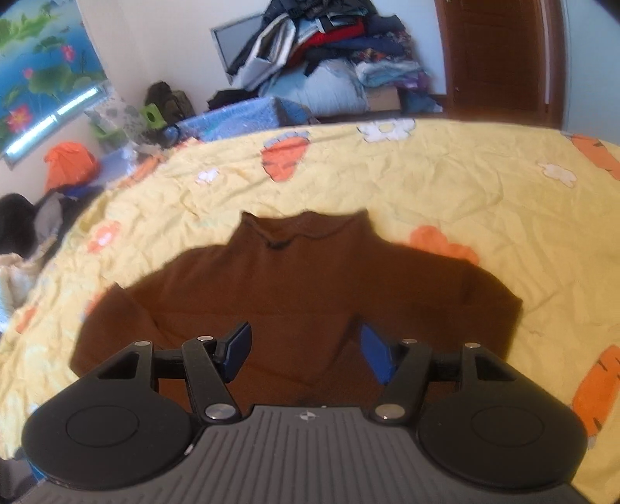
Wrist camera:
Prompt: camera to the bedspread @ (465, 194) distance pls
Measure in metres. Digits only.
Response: 0.300

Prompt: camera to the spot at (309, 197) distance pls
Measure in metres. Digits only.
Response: 0.375

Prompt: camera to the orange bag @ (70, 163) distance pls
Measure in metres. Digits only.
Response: 1.041

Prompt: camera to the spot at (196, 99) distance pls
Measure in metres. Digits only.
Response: 2.355

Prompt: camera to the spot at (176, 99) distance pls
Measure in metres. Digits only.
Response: 2.273

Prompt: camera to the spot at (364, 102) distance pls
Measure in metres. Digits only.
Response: 1.617

